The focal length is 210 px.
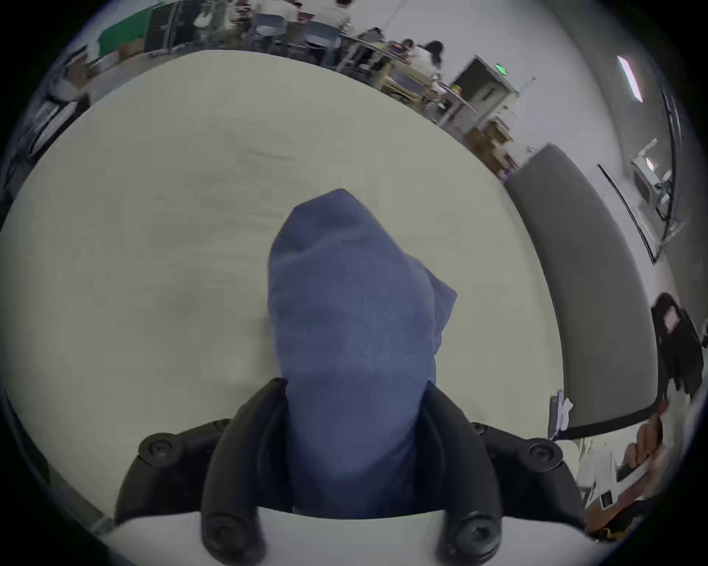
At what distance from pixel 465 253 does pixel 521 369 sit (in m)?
0.308

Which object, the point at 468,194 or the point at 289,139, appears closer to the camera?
the point at 289,139

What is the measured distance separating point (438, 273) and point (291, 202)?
0.240m

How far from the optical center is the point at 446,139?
807 millimetres

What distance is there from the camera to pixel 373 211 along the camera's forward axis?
30.0 centimetres

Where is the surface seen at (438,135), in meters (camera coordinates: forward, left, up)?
(0.767, -0.396, 0.697)

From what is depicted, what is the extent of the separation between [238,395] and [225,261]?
124 mm

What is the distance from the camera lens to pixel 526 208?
904 mm

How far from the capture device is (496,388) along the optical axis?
0.290 meters

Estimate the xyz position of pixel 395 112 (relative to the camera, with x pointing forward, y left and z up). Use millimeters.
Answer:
(624, -158, 662)

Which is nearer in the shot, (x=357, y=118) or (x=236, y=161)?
(x=236, y=161)

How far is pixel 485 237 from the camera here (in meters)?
0.479

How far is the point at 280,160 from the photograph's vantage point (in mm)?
260

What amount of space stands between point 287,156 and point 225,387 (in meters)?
0.309

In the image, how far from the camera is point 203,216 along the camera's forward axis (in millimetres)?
182

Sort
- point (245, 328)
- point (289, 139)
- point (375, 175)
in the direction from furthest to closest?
point (375, 175) > point (289, 139) > point (245, 328)

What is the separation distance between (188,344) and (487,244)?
60.7cm

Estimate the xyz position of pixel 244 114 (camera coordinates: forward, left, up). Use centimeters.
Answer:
(27.1, 20.5, 31.7)

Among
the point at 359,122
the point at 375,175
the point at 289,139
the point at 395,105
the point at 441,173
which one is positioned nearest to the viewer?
the point at 289,139

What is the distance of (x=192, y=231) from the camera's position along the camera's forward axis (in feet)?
0.563

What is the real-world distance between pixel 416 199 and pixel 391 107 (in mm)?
634

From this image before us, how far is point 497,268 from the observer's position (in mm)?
447

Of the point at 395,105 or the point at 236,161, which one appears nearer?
the point at 236,161
